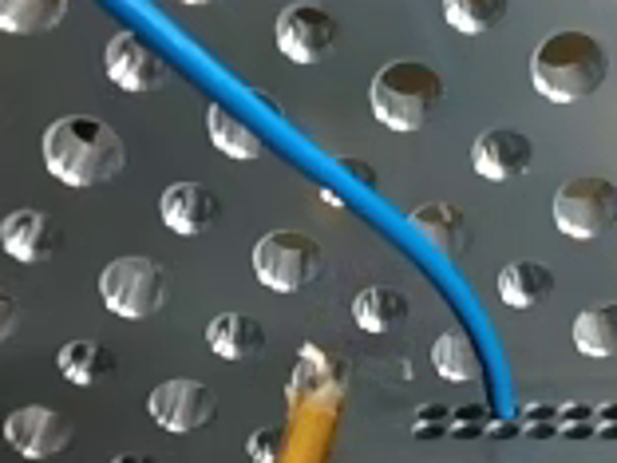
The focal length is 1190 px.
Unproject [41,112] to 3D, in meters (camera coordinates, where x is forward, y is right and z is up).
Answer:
(0.150, -0.031, 0.014)

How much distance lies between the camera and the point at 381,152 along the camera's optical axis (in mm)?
151

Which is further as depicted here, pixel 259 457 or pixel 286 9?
pixel 259 457

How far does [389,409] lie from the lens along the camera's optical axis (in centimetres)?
12.2

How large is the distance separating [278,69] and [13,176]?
0.036 metres

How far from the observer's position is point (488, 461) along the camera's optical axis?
0.112 m

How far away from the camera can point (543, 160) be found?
0.150 m

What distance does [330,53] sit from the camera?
14.4 cm

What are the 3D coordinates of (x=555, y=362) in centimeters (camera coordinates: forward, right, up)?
(16.6, 3.5, -1.9)

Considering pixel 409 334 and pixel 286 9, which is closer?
pixel 286 9

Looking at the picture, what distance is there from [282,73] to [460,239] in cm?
3.3

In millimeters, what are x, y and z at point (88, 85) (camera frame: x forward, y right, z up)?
(148, -25, 17)

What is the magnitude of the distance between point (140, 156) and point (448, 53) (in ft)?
0.132

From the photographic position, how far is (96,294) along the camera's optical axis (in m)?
0.163

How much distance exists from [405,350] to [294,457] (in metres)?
0.045

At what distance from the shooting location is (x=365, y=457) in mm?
115

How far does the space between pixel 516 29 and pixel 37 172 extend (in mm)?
61

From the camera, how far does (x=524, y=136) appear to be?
0.487 feet

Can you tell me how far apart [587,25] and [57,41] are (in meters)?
0.062

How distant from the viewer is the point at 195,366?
0.168 m
